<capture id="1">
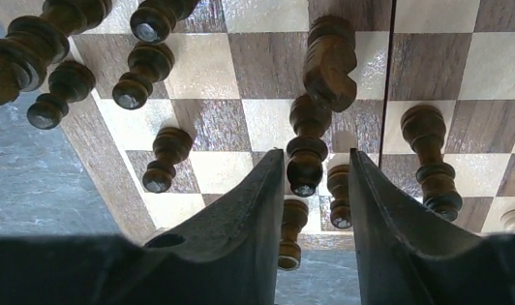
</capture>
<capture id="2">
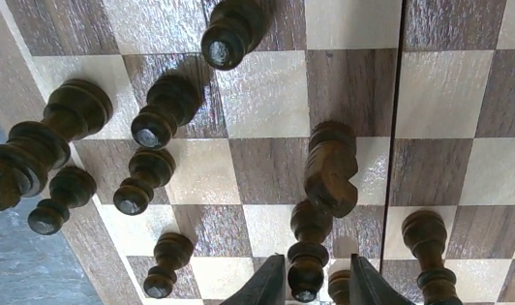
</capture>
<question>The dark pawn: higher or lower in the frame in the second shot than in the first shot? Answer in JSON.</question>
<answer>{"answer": "lower"}</answer>
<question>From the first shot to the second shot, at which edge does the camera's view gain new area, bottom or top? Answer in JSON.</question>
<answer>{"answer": "top"}</answer>
